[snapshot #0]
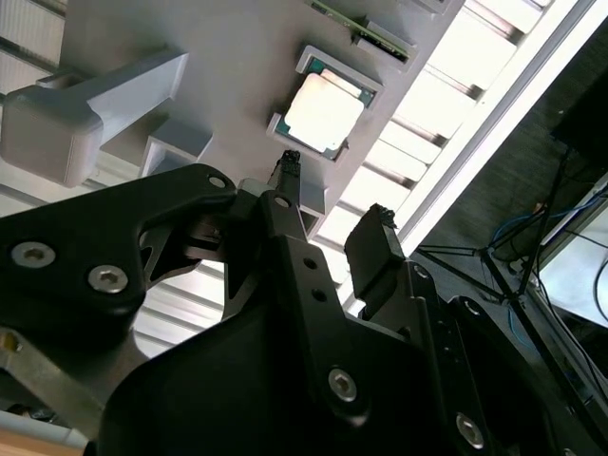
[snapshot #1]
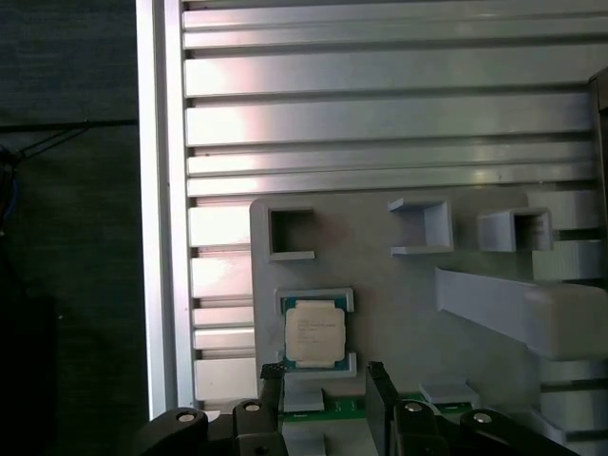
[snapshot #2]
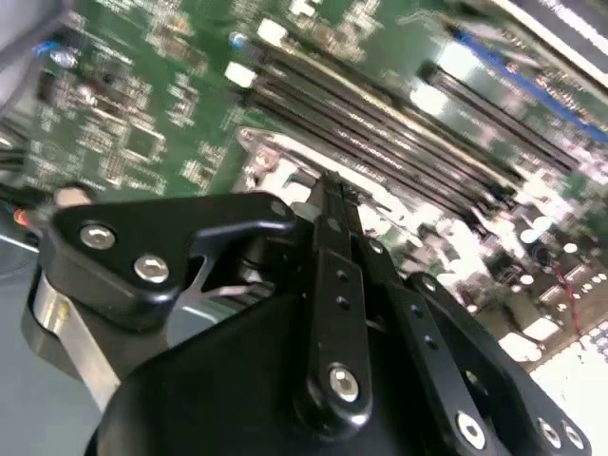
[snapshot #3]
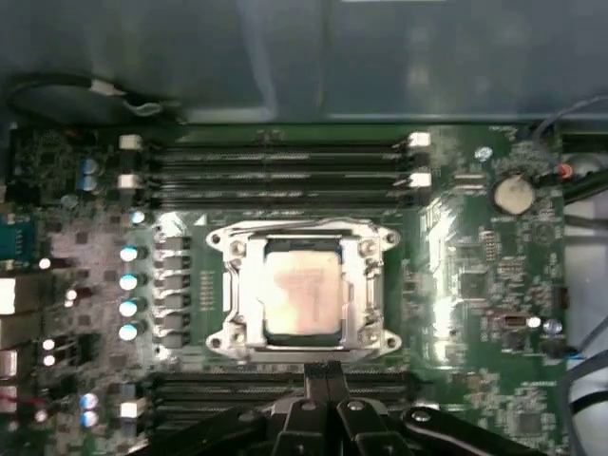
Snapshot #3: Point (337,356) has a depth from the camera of 199 mm.
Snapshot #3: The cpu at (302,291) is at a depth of 195 mm.
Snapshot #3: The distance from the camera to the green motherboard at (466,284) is 203 mm.
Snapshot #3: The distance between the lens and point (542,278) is 203 mm.
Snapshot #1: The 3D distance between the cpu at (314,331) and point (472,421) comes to 166 mm.
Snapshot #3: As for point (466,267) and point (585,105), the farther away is point (466,267).
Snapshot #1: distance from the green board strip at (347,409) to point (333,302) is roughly 77 mm
